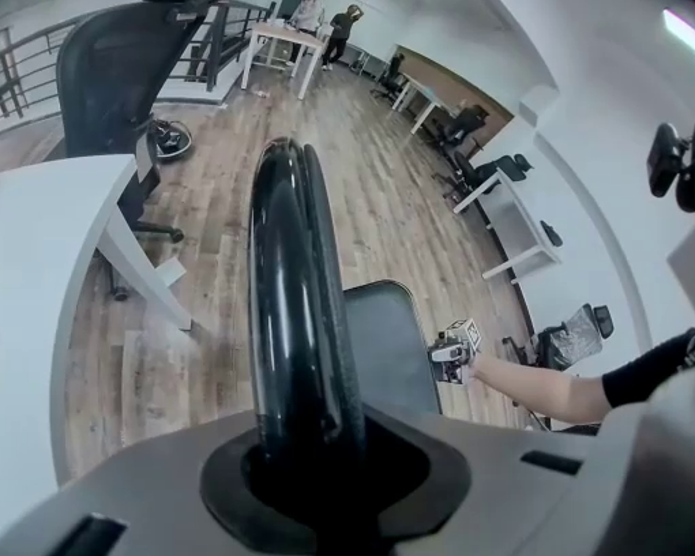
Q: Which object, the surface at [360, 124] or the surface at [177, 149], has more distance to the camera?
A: The surface at [360, 124].
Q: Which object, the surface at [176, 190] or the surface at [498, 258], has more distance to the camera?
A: The surface at [498, 258].
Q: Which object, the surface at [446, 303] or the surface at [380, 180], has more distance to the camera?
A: The surface at [380, 180].
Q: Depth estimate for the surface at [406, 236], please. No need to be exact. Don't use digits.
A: One hundred seventy-one centimetres.
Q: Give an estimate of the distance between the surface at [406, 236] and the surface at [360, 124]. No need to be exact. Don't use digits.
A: One hundred ninety-two centimetres.
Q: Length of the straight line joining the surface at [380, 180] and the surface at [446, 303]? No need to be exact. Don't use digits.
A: One hundred thirty centimetres.
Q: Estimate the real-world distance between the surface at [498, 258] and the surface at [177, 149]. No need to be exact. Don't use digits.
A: Three hundred sixty-nine centimetres.
